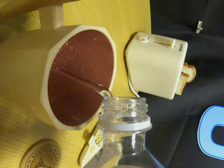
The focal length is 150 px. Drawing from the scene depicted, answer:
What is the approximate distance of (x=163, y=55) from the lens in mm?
362

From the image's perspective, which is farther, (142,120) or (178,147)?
(178,147)

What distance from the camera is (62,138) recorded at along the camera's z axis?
23.4 centimetres

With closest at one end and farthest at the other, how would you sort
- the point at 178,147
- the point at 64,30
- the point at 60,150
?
1. the point at 64,30
2. the point at 60,150
3. the point at 178,147

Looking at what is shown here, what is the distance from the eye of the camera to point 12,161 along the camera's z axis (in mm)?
136

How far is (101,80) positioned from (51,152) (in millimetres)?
162

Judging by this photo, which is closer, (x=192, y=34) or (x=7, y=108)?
(x=7, y=108)

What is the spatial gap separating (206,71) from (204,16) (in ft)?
1.577

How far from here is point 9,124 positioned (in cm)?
14.2

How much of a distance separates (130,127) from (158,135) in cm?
57.6

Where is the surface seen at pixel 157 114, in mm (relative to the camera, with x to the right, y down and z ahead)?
(206, 151, 639)

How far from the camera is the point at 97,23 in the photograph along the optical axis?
28.8 cm

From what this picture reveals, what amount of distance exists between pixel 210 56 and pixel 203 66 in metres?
0.134

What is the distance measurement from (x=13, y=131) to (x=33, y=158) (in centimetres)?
5.8

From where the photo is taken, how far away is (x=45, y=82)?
67mm

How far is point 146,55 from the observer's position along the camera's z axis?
0.381 meters

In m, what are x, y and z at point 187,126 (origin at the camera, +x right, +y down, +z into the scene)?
(0.332, 0.202, 0.576)

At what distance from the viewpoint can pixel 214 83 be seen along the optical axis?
0.678 meters

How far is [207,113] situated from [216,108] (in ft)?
0.221

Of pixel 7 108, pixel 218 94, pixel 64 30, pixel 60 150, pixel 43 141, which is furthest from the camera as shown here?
pixel 218 94

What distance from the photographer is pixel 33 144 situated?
0.174 m

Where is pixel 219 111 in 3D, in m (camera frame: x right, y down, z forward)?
(0.517, 0.121, 0.584)

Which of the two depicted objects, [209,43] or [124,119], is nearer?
[124,119]
